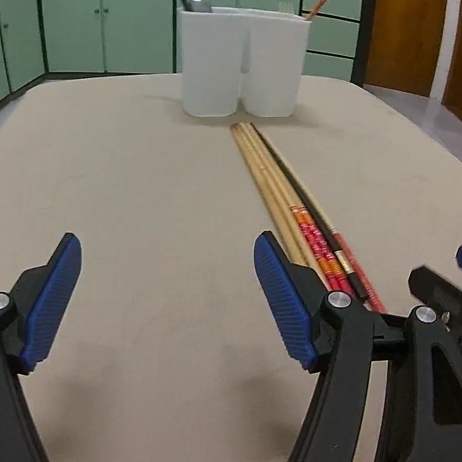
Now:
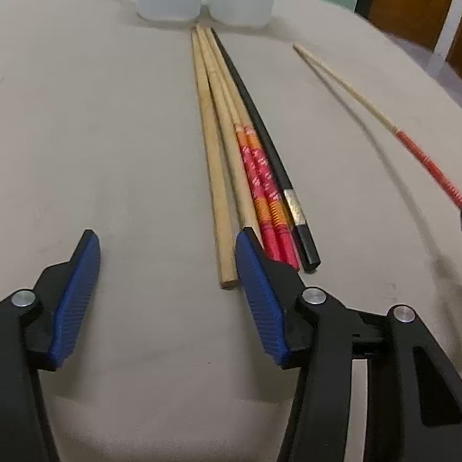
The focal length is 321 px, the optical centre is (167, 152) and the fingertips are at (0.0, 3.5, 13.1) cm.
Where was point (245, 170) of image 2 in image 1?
[307, 241]
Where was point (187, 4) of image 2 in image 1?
[227, 102]
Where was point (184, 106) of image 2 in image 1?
[244, 197]
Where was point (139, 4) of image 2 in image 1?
[185, 102]
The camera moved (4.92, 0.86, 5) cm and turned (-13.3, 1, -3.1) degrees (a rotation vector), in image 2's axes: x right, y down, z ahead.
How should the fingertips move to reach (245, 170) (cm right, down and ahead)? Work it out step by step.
In image 1: (307, 241)
Lens distortion: too large to triangulate
Depth by eye ≈ 15.7 cm
Right of the camera = (x − centre x) × depth / focal length = (245 − 167) × 15.7 / 321 = 3.8 cm
Down from the camera = (y − centre y) × depth / focal length = (170 − 152) × 15.7 / 321 = 0.9 cm
Offset = (right, down, depth) − fingertips = (3.8, 0.9, 15.7) − (0.0, 3.5, 13.1) = (3.8, -2.6, 2.6) cm
Between the fingers? no
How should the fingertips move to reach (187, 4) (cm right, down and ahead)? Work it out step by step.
In image 1: (227, 102)
Lens distortion: noticeable, but triangulation still works here
Corrected for the turn = (227, 102) rotated by (13.3, -1, 3.1) degrees = (230, 25)
Disparity in x = 230 − 187 = 43 px
Pixels from centre = 230 − 167 = 63 px
Depth = (focal length × move right − pixels from centre × move ahead) / disparity = (321 × 4.92 − 63 × 5) / 43 = (1579.32 − 315) / 43 = 1264.32 / 43 = 29.4 cm
Right of the camera ≈ 2.0 cm
Down from the camera ≈ -14.8 cm
Offset = (right, down, depth) − fingertips = (2.0, -14.8, 29.4) − (0.0, 3.5, 13.1) = (2.0, -18.3, 16.3) cm
Between the fingers? no
